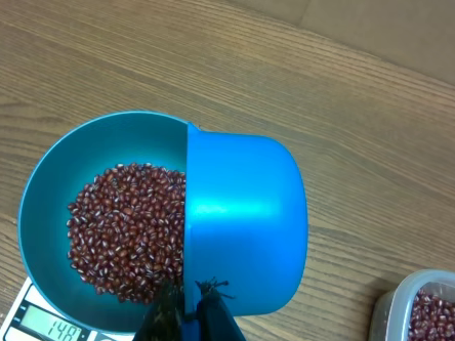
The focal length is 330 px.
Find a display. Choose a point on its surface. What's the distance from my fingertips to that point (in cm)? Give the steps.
Where the fingertips would meet: at (197, 304), depth ≈ 9.5 cm
Display: at (40, 322), depth ≈ 29.1 cm
Forward = object depth - fingertip depth = 29.1 - 9.5 = 19.6 cm
Right of the fingertips ≈ -13.8 cm
Down from the fingertips ≈ 8.8 cm
Distance = sqrt(forward^2 + right^2 + down^2) = sqrt(19.6^2 + (-13.8)^2 + 8.8^2) = 25.5 cm
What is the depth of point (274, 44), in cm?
43.5
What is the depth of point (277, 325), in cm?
32.3
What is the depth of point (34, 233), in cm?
24.7
